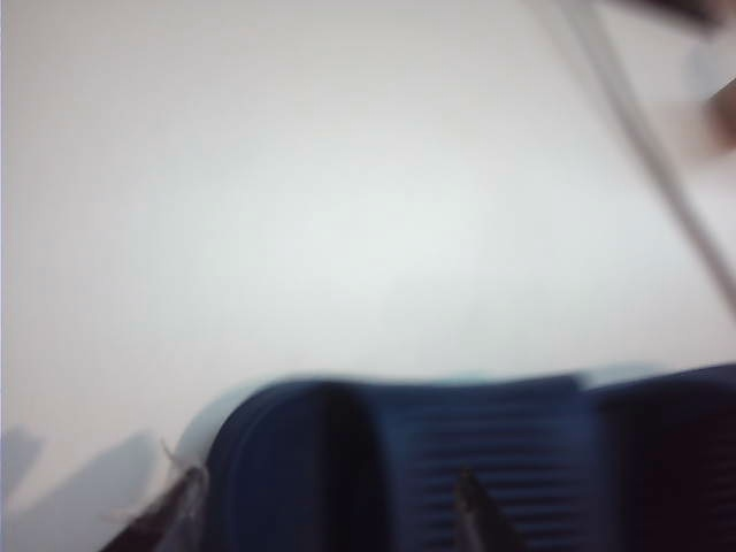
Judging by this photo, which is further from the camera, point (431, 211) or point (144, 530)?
point (431, 211)

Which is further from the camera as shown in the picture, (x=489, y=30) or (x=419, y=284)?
(x=489, y=30)

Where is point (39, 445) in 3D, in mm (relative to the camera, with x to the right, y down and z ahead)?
(-113, 56, 175)

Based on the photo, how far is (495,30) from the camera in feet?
1.113

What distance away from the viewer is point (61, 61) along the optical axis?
20.7cm

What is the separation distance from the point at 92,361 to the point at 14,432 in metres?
0.032

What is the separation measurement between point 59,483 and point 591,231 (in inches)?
12.07

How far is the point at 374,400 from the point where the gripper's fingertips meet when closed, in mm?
91

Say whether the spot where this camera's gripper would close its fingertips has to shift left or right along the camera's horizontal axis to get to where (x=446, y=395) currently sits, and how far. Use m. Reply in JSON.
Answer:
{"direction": "right", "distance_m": 0.035}

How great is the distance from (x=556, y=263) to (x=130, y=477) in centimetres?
24.4

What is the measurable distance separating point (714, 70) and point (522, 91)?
10.10 inches

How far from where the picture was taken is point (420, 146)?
0.286 m

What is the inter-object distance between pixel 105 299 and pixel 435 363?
14.7cm

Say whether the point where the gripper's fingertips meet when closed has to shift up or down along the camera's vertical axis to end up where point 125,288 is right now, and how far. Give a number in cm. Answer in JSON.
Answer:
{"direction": "up", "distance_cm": 3.4}

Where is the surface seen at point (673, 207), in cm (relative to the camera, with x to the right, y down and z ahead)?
(21.5, -5.1, 38.3)

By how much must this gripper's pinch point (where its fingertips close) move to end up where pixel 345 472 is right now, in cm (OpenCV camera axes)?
(-0.3, 3.4, 9.8)

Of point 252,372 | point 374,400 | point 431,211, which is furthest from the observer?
point 431,211

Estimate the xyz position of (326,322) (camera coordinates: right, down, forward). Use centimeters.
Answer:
(-2.3, 2.0, 23.5)

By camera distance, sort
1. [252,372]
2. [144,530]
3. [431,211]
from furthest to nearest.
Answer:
[431,211] → [252,372] → [144,530]

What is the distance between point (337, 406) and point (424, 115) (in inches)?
6.92

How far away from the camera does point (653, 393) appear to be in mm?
213

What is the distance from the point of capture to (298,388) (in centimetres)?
19.4

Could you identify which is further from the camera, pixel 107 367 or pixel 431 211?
pixel 431 211

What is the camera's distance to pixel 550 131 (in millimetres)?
340

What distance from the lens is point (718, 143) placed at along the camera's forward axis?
0.438 m

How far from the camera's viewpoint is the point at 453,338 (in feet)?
0.866

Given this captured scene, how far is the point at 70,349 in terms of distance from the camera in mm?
187
